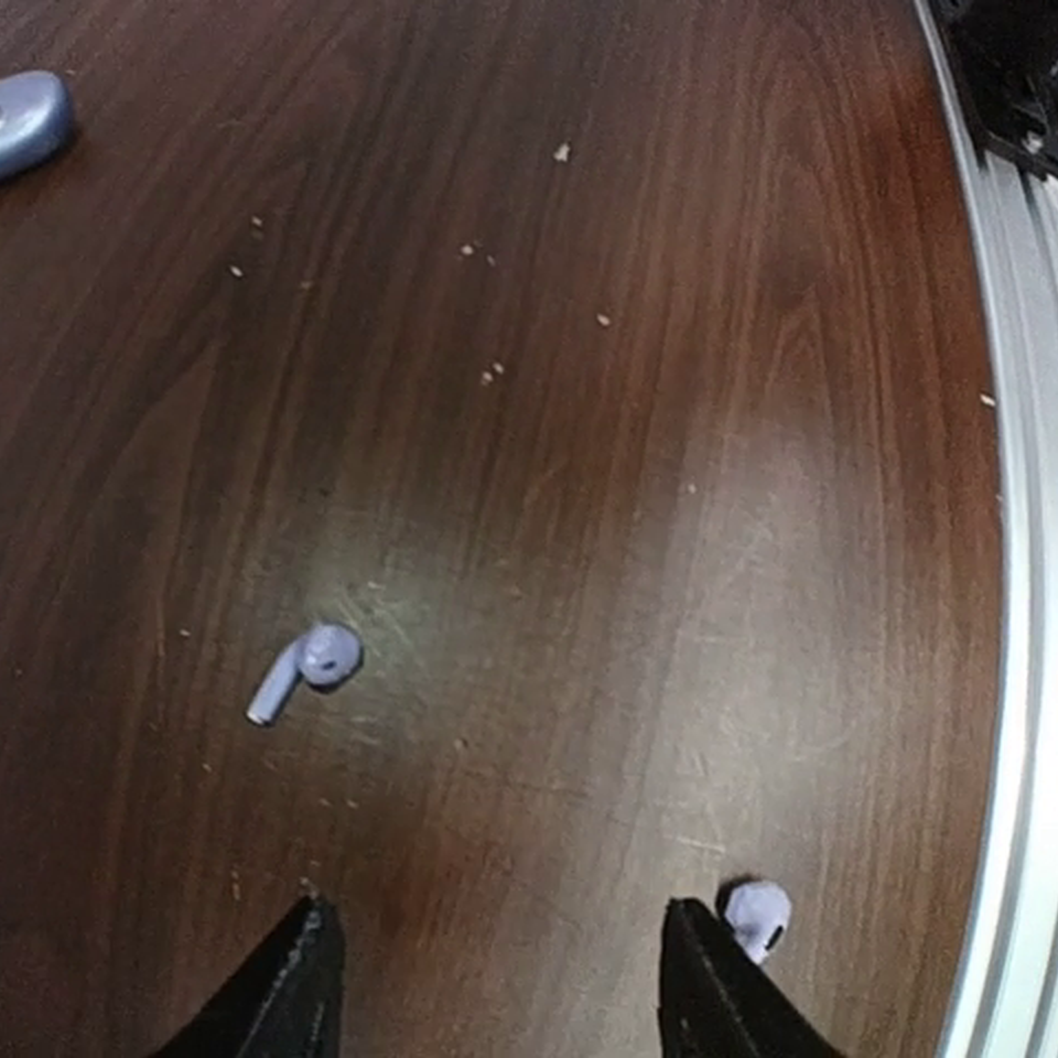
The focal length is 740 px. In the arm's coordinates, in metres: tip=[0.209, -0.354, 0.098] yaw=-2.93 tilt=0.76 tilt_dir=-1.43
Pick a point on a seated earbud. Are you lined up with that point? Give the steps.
Seated earbud: pixel (325, 655)
Where the gripper would land, going straight down: (477, 873)
Offset right in the picture ≈ -0.039 m
Offset up in the picture ≈ 0.053 m
Picture right, in the arm's axes = (cos(yaw), sin(yaw)) = (cos(-2.93), sin(-2.93)) = (-0.978, -0.210)
Picture up, in the arm's axes = (-sin(yaw), cos(yaw)) = (0.210, -0.978)
Move = offset right × picture right + offset up × picture up = -0.039 × (-0.978, -0.210) + 0.053 × (0.210, -0.978) = (0.049, -0.044) m
Goal = tip + move = (0.209, -0.354) + (0.049, -0.044) = (0.258, -0.398) m
Distance to move = √(0.049² + (-0.044)²) = 0.066 m
Lined up (within 0.02 m)? 0.066 ≥ 0.02, so no
